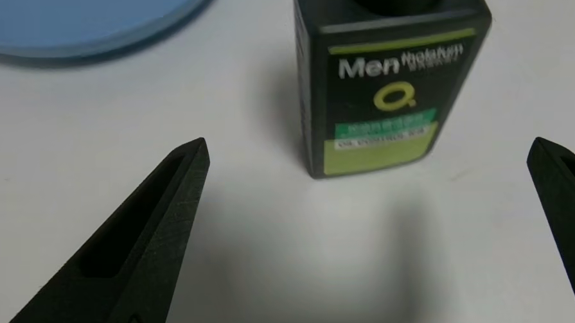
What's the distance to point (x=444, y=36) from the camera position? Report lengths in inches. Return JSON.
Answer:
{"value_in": 5.2}
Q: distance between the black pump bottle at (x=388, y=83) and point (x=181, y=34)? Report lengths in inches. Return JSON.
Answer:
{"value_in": 6.6}
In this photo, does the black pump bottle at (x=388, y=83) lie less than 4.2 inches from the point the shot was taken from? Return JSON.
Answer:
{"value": false}
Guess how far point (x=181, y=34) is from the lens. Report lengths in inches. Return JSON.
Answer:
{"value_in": 10.7}
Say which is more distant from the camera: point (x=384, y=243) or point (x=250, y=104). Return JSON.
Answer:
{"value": "point (x=250, y=104)"}
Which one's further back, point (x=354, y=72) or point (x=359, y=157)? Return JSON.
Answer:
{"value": "point (x=359, y=157)"}
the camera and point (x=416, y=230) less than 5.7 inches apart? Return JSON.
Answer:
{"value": false}
